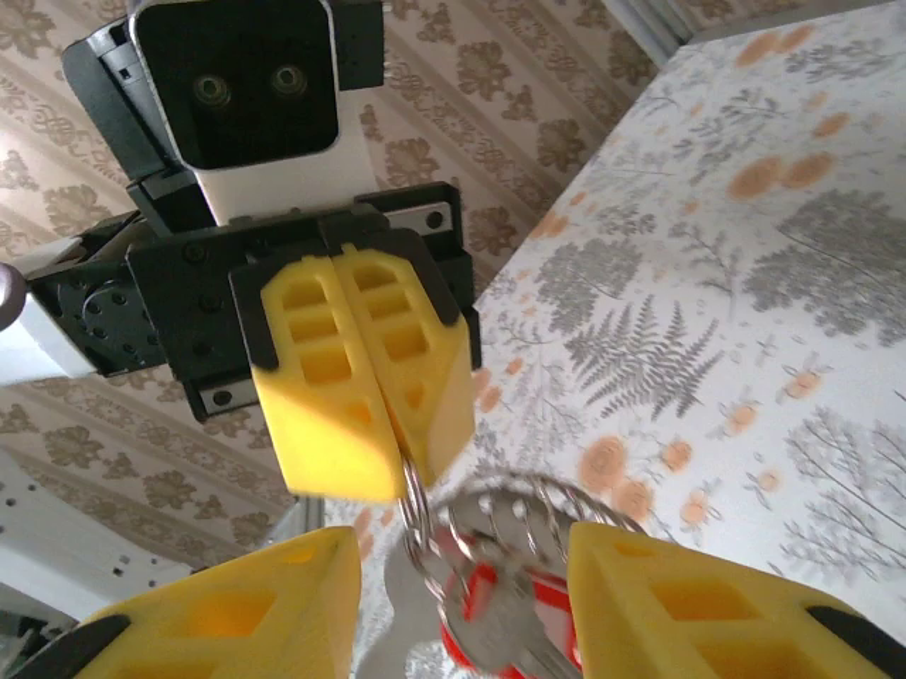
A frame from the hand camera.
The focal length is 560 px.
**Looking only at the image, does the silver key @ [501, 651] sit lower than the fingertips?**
Yes.

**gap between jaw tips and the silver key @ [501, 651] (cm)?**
That's about 3.7 cm.

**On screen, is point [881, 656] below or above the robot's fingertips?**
In the image, point [881, 656] is below the robot's fingertips.

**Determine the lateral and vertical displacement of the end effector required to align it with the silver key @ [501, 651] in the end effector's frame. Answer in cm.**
Shift 0.8 cm to the right and 3.5 cm down.

